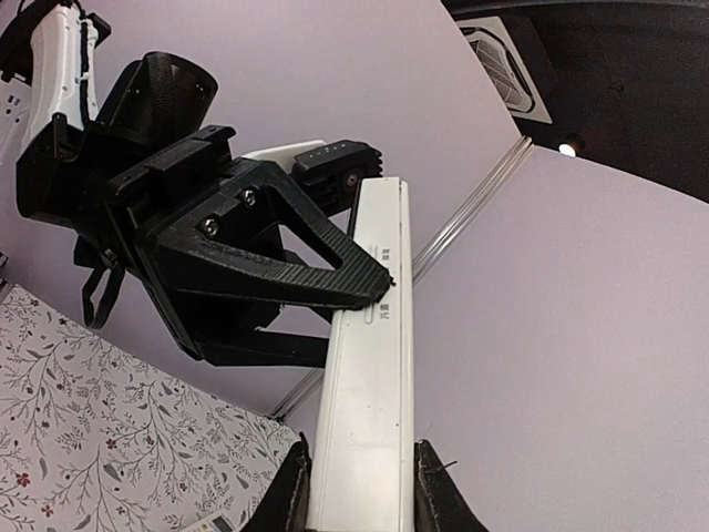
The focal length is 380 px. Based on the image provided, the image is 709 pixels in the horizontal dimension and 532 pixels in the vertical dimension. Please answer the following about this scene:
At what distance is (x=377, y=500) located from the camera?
67 mm

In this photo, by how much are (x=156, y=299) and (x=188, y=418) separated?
0.584m

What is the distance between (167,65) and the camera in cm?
17.7

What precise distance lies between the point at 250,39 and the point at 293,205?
555 mm

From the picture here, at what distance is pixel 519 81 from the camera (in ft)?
7.620

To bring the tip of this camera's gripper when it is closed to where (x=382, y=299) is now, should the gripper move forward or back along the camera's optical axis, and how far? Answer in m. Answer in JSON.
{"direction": "forward", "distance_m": 0.022}

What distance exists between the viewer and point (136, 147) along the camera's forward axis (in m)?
0.183

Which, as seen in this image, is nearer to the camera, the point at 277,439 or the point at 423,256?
the point at 277,439

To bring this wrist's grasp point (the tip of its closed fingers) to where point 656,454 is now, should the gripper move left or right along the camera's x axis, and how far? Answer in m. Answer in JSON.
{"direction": "right", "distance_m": 0.429}

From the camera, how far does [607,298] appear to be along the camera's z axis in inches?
21.99

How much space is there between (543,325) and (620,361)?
0.534 feet

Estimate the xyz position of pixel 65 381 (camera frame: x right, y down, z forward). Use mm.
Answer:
(-441, 180, 437)

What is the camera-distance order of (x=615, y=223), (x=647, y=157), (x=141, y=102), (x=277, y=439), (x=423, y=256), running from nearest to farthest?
1. (x=141, y=102)
2. (x=615, y=223)
3. (x=277, y=439)
4. (x=423, y=256)
5. (x=647, y=157)

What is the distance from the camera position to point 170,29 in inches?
18.66

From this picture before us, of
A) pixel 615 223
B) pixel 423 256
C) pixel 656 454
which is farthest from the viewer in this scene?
pixel 423 256

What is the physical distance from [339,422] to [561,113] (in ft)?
9.914

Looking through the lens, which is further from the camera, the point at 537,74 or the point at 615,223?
the point at 537,74

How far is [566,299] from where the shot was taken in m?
0.613

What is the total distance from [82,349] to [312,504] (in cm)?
65.5

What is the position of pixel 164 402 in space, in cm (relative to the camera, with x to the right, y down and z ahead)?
(-34.7, 25.2, 59.3)

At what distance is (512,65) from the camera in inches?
88.06

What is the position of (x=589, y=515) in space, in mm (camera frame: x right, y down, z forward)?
(338, 365, 388)

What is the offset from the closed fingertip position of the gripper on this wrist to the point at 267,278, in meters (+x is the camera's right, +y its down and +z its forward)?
(-0.029, -0.048, 0.021)

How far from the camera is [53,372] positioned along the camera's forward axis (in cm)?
42.8

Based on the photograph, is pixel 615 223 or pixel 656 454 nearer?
pixel 656 454

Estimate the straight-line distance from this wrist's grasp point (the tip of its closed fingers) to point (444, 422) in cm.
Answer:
61.9

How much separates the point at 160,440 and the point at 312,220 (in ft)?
1.862
